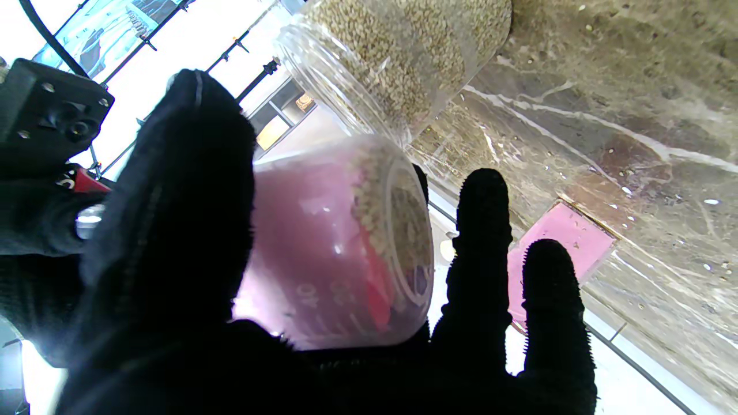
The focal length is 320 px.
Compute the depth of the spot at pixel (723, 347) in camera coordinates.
approx. 25 centimetres
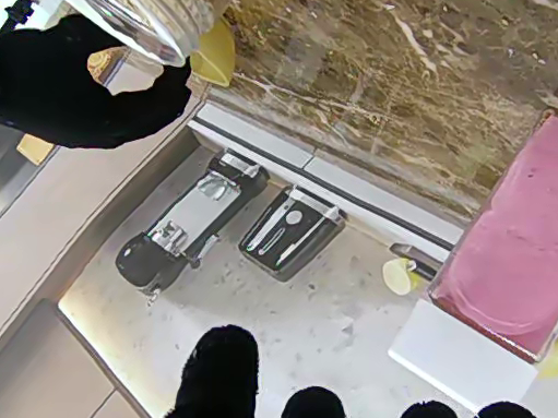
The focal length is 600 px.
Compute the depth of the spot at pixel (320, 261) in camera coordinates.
approx. 66 centimetres
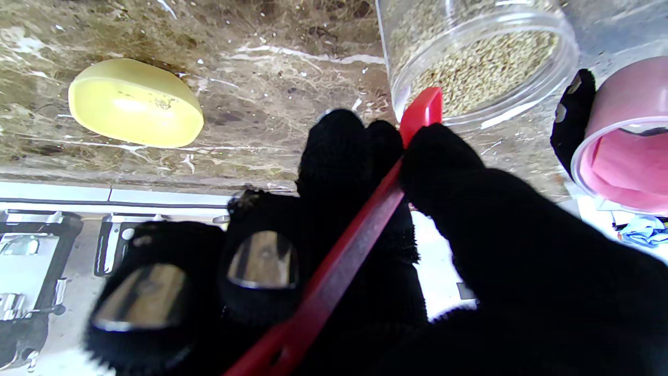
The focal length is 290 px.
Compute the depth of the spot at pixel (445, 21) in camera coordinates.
approx. 13 centimetres
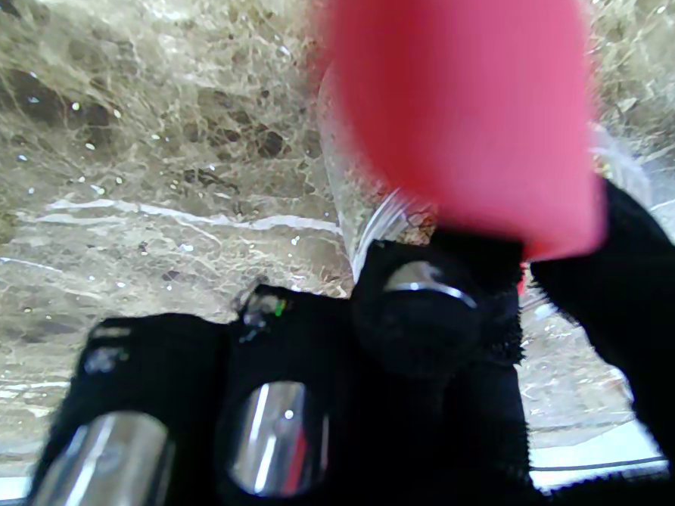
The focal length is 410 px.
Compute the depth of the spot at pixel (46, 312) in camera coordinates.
approx. 24 centimetres
